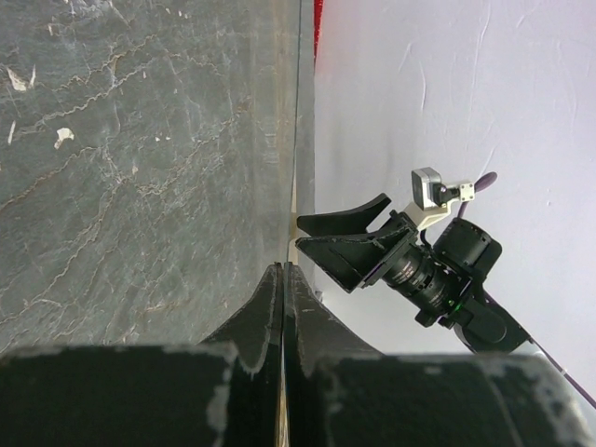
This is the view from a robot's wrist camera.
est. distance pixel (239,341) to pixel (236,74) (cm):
28
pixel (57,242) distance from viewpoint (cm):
15
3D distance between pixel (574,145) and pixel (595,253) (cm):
18
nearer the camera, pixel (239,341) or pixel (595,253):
pixel (239,341)
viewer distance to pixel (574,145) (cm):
61
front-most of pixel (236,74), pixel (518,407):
pixel (518,407)
